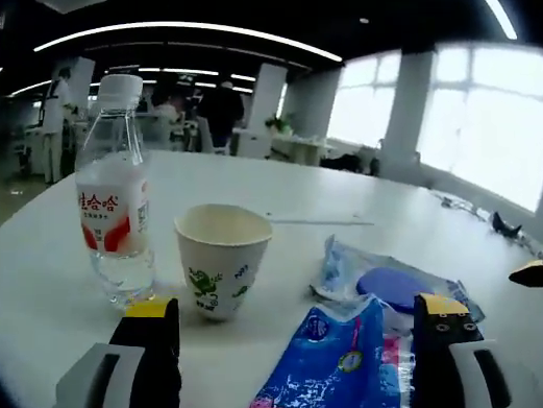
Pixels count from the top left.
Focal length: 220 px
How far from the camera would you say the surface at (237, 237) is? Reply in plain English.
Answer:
I'd estimate 0.19 m.
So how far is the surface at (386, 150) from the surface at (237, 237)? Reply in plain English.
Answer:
Just about 1.38 m.
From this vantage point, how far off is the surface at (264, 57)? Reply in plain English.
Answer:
Somewhere near 4.79 m.
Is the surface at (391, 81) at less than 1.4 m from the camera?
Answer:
No.
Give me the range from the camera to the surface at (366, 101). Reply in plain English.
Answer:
3.29 m or so.
